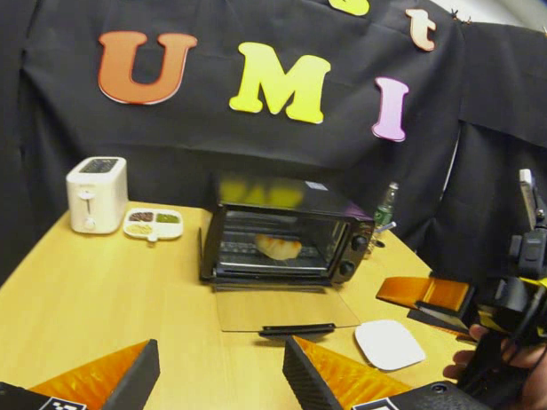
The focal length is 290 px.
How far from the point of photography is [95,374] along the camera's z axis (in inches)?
3.14

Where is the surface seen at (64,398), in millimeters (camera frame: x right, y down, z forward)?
(-71, 78, 56)

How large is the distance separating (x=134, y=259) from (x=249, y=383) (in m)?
0.375

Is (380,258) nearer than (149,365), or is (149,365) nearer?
(149,365)

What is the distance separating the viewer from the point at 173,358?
32.9 centimetres

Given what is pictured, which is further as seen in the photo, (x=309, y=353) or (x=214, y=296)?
(x=214, y=296)

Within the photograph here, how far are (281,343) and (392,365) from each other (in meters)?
0.204

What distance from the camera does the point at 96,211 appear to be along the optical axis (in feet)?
1.810

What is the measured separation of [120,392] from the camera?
7.2cm

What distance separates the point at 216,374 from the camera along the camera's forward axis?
32.2 cm

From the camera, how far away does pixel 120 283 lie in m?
0.450

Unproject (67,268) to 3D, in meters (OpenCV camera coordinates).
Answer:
(-0.401, 0.138, 0.439)

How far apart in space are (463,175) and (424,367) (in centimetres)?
95.9

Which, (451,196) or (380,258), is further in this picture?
(451,196)

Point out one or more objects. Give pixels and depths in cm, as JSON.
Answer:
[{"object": "white toaster", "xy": [97, 194], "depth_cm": 53.9}, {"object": "divided snack dish", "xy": [153, 224], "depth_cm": 67.1}, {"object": "black handle", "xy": [297, 330], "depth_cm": 40.4}, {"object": "empty white plate", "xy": [389, 343], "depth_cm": 43.4}, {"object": "black electric oven", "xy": [281, 240], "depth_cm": 58.5}]

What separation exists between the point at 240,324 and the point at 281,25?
1.014 m

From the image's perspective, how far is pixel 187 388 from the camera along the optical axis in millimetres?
283

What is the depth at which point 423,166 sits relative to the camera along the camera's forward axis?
1.064 m
